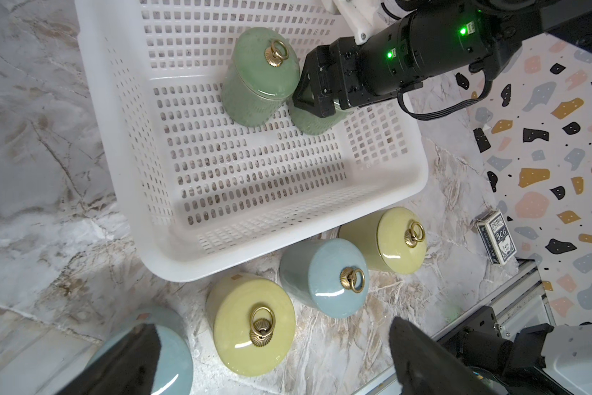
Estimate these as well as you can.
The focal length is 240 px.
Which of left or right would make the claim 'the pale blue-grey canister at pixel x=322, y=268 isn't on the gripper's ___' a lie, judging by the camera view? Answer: Right.
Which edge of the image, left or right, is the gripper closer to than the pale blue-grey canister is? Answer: Left.
